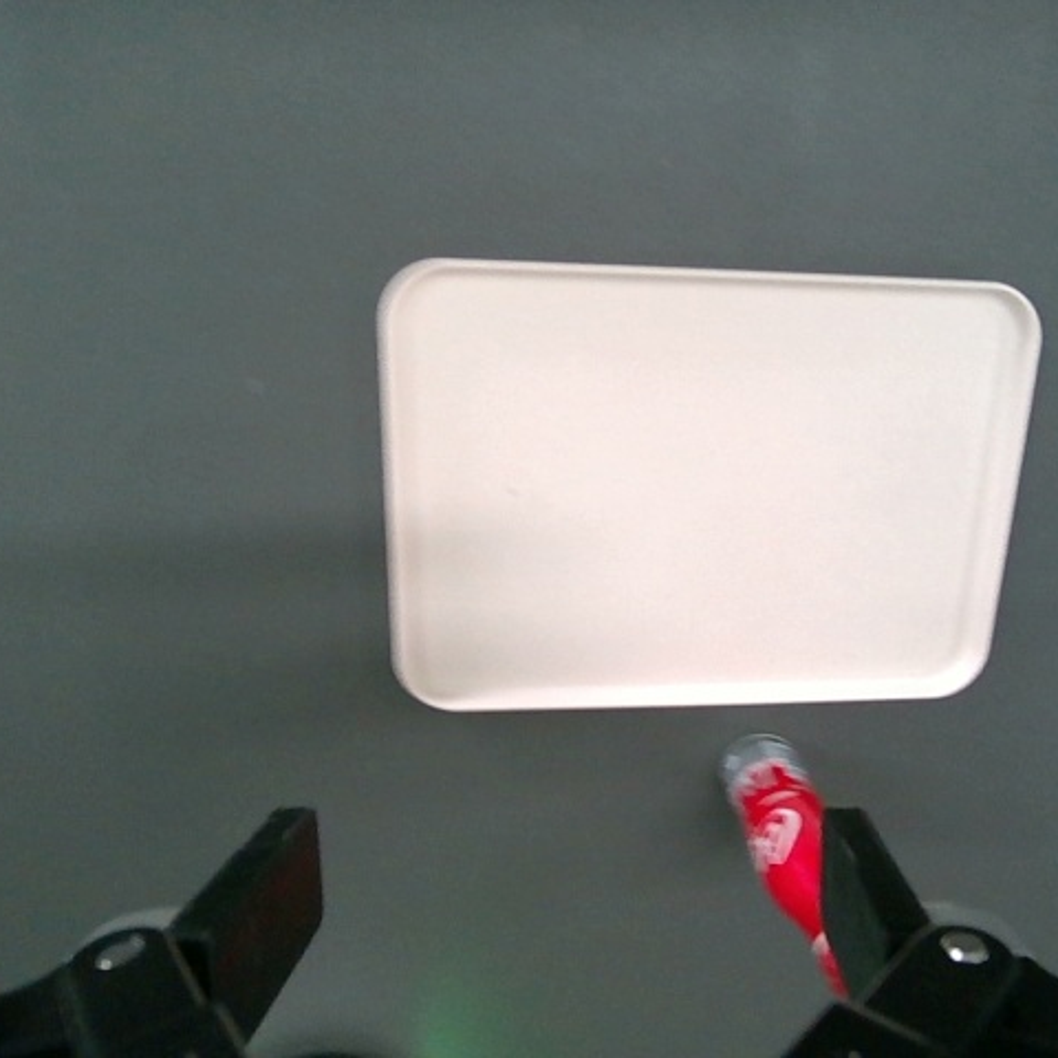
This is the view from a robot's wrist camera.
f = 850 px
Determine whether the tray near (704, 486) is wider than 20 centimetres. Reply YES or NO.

YES.

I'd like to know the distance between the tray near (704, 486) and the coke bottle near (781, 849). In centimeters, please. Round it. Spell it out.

Twenty-one centimetres.

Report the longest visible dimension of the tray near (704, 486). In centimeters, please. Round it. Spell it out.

Thirty-nine centimetres.

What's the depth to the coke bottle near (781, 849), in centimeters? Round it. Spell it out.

Forty-six centimetres.

